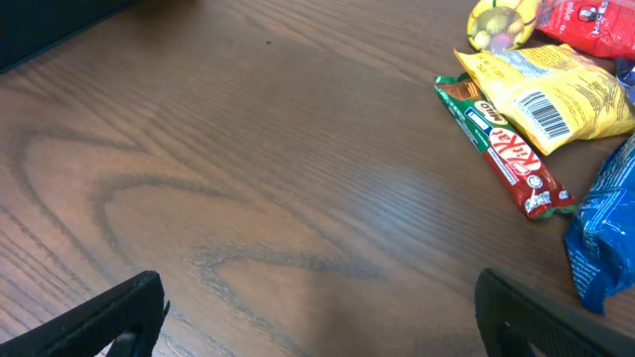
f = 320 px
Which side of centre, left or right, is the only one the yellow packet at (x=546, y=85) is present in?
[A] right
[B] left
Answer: [A]
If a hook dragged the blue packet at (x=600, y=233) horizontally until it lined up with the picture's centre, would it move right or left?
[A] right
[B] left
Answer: [B]
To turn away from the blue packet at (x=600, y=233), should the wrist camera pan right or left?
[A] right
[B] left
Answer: [B]
